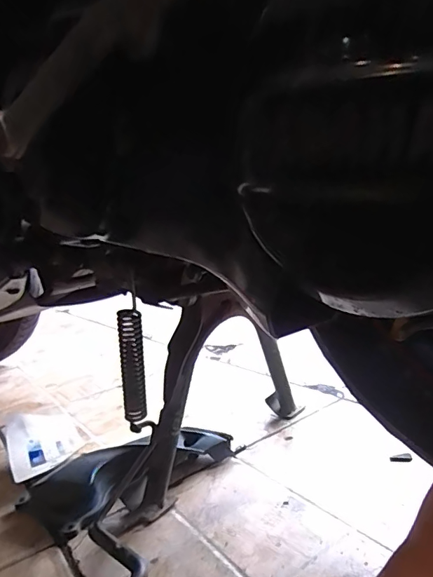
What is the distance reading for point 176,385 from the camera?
17.94 inches

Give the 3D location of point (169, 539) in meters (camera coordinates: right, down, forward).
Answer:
(-0.044, 0.237, 0.414)

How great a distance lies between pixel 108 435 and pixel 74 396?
232 mm

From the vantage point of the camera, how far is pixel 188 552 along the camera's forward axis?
0.39 metres

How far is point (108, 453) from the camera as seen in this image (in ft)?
1.72

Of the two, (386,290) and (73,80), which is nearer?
(386,290)

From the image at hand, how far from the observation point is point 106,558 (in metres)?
0.40

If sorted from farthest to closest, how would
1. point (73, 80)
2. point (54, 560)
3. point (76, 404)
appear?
point (76, 404), point (54, 560), point (73, 80)

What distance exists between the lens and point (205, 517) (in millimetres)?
438

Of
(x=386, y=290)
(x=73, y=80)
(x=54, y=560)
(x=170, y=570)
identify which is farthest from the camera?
(x=54, y=560)

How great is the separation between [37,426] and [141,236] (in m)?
0.48

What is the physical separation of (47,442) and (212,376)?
0.39 meters

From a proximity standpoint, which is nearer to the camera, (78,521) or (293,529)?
(293,529)

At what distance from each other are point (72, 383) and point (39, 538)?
1.668 feet

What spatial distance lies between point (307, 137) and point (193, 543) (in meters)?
0.38

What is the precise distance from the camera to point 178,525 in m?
0.43

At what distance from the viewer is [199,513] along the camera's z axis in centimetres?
44.4

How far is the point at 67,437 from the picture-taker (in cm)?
64.3

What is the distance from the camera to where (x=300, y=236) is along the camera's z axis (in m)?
0.17

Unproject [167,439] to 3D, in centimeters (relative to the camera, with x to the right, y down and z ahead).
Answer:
(-4.8, 15.4, 45.6)

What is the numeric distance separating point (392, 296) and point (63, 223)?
9.06 inches

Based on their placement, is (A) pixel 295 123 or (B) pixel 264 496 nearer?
(A) pixel 295 123

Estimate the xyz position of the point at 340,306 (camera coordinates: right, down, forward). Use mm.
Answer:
(50, 7, 179)
